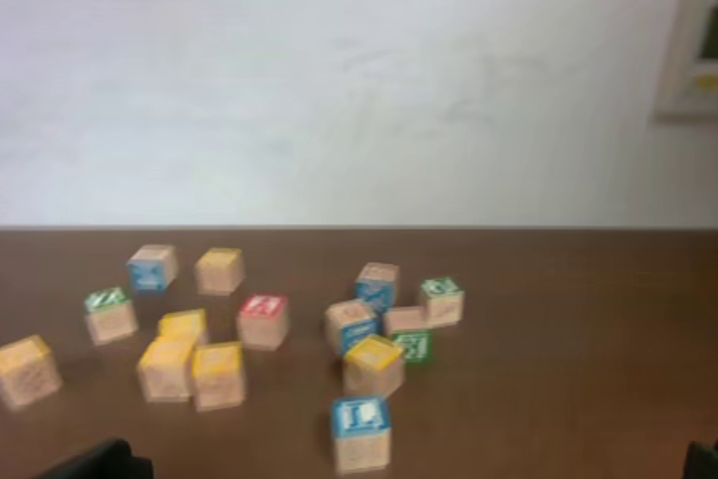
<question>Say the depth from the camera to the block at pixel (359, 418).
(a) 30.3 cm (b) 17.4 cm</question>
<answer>a</answer>
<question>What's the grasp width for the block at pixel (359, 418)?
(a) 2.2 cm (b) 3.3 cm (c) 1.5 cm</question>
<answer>b</answer>
